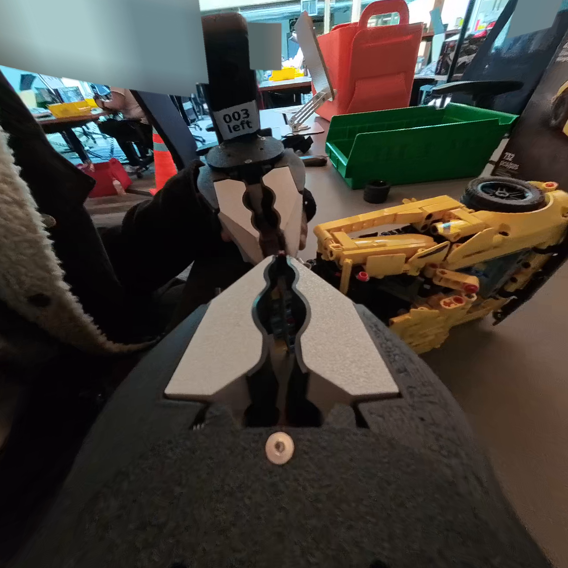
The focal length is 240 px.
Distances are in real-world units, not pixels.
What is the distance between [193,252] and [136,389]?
279mm

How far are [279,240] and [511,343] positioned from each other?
229 mm

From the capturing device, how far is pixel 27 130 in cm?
19.5

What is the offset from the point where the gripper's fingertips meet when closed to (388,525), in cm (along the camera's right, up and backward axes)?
(1.8, -5.6, 11.2)

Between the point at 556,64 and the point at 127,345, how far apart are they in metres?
0.726

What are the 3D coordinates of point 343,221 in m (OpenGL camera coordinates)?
(0.039, 0.041, -0.155)

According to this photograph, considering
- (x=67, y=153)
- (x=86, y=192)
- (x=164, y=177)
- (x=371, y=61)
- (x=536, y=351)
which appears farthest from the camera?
(x=67, y=153)

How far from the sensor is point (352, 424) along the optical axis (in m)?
0.057

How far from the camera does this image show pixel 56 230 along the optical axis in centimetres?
21.7

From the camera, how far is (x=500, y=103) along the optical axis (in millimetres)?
769

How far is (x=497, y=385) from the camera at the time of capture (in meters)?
0.188

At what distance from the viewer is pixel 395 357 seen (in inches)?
2.90

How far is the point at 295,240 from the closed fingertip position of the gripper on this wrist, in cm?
2.0

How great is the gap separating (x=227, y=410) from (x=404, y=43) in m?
1.176

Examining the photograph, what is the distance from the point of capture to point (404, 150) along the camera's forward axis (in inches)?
17.23

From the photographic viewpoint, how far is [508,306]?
0.666 feet

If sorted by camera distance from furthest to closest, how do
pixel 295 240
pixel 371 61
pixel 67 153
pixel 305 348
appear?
1. pixel 67 153
2. pixel 371 61
3. pixel 295 240
4. pixel 305 348

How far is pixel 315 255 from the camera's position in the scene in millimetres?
337

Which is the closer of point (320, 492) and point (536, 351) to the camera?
point (320, 492)

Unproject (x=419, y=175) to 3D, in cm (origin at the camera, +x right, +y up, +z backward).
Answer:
(27.1, 21.7, -47.8)

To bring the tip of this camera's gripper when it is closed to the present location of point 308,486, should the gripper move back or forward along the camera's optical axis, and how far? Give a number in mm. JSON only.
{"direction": "back", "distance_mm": 108}

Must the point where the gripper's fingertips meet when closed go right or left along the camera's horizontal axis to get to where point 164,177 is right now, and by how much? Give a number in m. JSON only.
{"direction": "left", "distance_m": 1.054}

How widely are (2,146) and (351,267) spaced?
0.242m

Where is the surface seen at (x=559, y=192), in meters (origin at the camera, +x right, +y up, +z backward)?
(0.181, 0.060, -0.157)

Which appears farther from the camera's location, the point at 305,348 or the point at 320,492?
the point at 305,348

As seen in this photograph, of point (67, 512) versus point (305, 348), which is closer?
point (67, 512)

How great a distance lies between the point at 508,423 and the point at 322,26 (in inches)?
263.95
